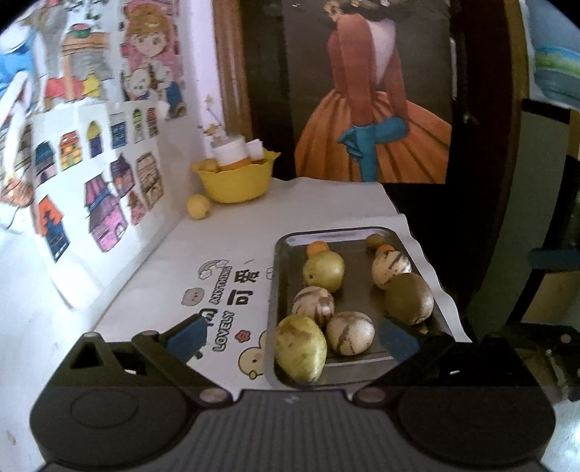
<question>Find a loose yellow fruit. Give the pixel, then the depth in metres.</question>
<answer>198,206, 0.559 m</answer>
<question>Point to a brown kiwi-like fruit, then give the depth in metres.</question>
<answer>410,298, 0.272 m</answer>
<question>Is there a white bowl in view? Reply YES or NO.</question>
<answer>NO.</answer>
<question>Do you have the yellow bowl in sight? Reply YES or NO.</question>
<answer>YES.</answer>
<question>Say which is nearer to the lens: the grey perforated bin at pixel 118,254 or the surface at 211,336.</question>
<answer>This image doesn't seem to have a grey perforated bin in it.</answer>
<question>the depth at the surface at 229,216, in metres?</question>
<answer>0.578 m.</answer>
